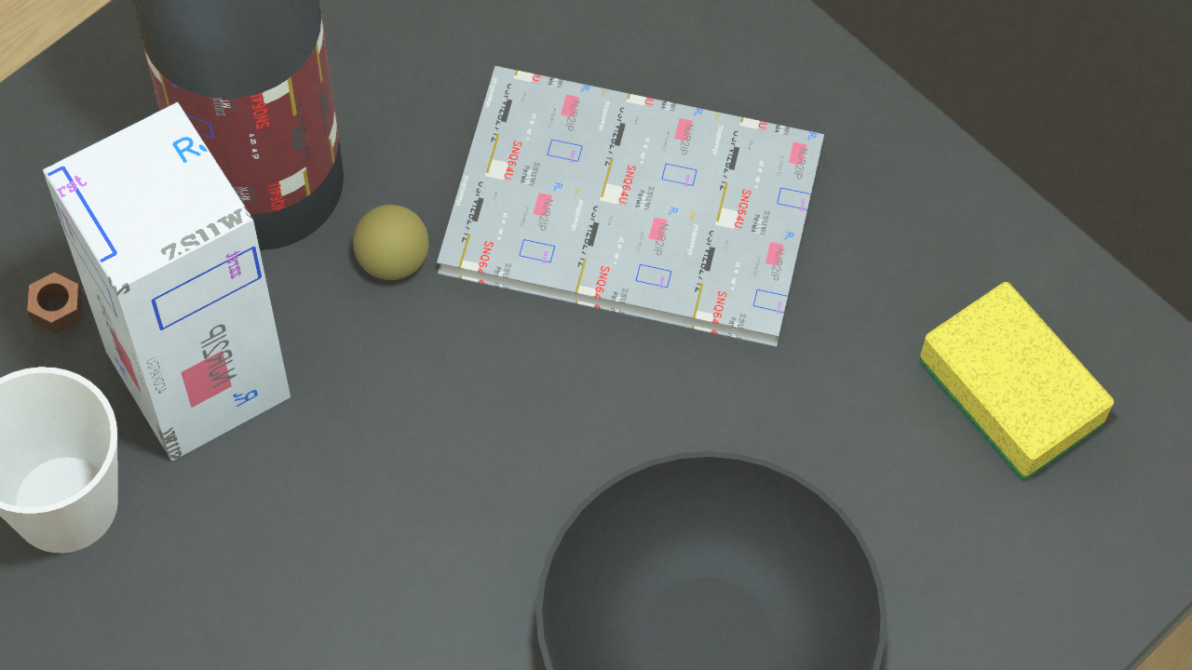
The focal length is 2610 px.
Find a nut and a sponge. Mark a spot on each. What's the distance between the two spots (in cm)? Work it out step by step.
Nut: at (48, 290), depth ≈ 137.2 cm
Sponge: at (1015, 381), depth ≈ 133.1 cm
Difference in the image plane ≈ 50.4 cm
Depth difference = 137.2 − 133.1 = 4.1 cm
Distance = √(difference in the image plane² + depth difference²) = √(50.4² + 4.1²) = 50.6 cm
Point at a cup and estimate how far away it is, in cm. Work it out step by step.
Position in the image: (57, 459)
Edge pixels: (59, 368), (59, 552)
Size in the image = 552 − 368 = 184 px
Actual size ≈ 9.6 cm
Distance = focal length × actual size / size in the image = 2610 × 9.6 / 184 = 136.2 cm
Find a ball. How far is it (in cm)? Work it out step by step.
Position in the image: (390, 242)
Edge pixels: (353, 242), (427, 242)
Size in the image = 427 − 353 = 74 px
Actual size ≈ 3.9 cm
Distance = focal length × actual size / size in the image = 2610 × 3.9 / 74 = 137.6 cm
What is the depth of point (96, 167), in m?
1.191
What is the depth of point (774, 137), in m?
1.413
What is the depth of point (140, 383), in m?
1.281
